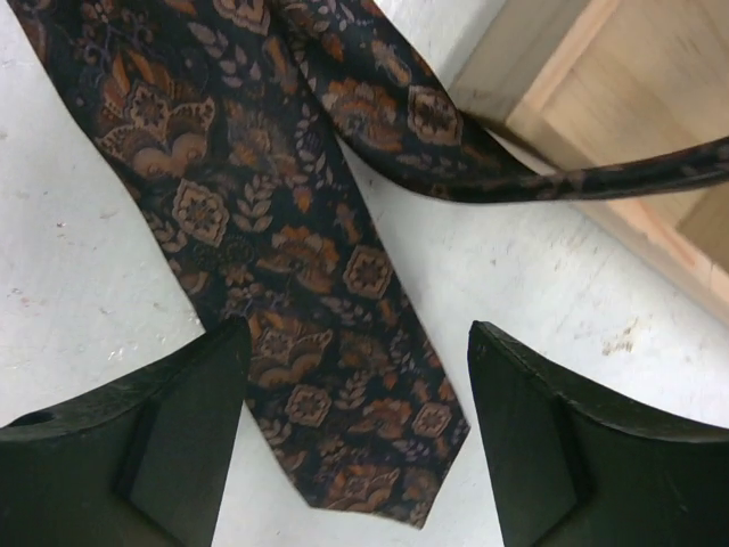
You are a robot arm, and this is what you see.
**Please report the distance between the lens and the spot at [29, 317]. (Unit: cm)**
Its depth is about 16.1 cm.

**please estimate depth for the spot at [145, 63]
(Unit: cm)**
About 12.9 cm from the camera.

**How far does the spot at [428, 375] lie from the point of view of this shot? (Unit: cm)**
It's roughly 19.7 cm from the lens.

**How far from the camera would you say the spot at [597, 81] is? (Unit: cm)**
16.3 cm.

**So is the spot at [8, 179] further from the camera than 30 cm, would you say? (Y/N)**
N

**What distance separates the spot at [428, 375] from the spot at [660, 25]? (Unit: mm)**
My estimate is 146 mm.

